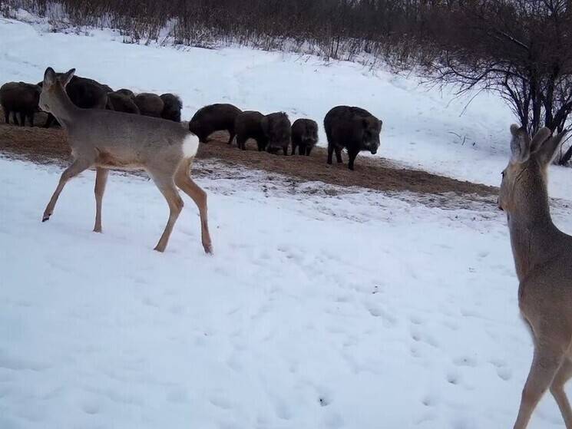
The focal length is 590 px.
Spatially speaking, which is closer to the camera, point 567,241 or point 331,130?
point 567,241

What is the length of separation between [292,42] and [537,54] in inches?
524

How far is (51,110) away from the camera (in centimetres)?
741

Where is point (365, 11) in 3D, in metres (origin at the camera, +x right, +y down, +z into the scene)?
(4.48, -11.49, 33.34)

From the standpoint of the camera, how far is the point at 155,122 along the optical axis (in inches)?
271

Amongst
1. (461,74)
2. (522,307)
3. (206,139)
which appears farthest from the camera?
(461,74)

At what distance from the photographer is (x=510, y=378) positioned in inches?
194

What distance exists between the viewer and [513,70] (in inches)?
712

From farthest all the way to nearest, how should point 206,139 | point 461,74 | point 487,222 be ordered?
point 461,74 → point 206,139 → point 487,222

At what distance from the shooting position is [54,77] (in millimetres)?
7416

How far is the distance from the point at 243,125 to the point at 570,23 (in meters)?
9.76

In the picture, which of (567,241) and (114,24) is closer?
(567,241)

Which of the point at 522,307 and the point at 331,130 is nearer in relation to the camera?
the point at 522,307

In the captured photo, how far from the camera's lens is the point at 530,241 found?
13.8 feet

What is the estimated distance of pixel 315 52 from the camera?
2656 cm

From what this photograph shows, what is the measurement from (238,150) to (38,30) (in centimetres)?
1403

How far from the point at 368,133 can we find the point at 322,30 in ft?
52.2

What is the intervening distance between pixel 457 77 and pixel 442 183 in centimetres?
1076

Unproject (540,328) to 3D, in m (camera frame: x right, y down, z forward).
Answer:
(1.63, 0.73, 3.77)

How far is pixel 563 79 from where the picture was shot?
17.0 meters

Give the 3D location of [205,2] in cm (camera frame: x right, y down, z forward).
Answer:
(-397, -1045, 2899)

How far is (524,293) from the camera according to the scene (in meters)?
3.92

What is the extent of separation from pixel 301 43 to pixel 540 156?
24.4m
